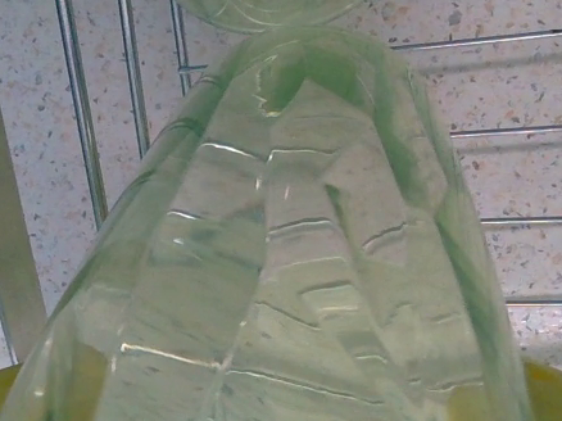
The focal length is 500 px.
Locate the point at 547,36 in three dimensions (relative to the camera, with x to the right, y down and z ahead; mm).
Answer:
(93, -61, 176)

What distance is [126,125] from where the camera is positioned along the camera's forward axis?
0.668 feet

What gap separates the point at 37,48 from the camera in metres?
0.199

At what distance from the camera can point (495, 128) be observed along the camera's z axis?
0.613 feet

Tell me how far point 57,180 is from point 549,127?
0.199m

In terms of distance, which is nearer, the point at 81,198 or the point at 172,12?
the point at 172,12

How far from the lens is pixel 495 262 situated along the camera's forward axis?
20.1 centimetres

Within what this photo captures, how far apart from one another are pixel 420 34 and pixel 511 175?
6.3 cm

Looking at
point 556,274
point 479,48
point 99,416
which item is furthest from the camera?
point 556,274

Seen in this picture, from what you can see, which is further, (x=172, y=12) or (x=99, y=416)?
(x=172, y=12)

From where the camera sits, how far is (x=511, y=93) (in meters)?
0.183

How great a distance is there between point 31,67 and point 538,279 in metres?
0.223

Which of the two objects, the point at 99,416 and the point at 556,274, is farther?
the point at 556,274

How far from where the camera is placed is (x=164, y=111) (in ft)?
0.656

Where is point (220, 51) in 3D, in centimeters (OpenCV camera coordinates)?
(-2.4, -6.1, 19.0)

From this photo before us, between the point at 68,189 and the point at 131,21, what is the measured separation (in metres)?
0.077

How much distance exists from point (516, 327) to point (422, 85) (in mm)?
107

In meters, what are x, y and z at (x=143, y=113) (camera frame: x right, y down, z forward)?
(-0.056, -0.039, 0.200)

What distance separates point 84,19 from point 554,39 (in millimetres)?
176

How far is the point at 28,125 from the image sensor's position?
0.684ft

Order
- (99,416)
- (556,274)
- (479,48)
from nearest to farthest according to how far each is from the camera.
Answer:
1. (99,416)
2. (479,48)
3. (556,274)

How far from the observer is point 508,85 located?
0.597 ft

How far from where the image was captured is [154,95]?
19.8cm
